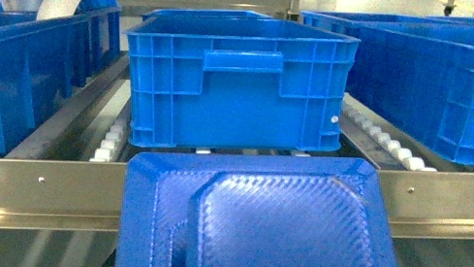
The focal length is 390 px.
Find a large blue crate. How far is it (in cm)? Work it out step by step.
Pixel: (254, 83)
Edge pixels: (131, 80), (344, 84)
Apparent span = sqrt((344 - 131)^2 + (84 - 80)^2) = 213 px
Real span ≈ 29.2 cm
Distance = focal length * real span / apparent span = 390 * 29.2 / 213 = 53.5 cm
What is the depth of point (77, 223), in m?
0.516
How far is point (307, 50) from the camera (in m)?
0.511
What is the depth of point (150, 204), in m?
0.067
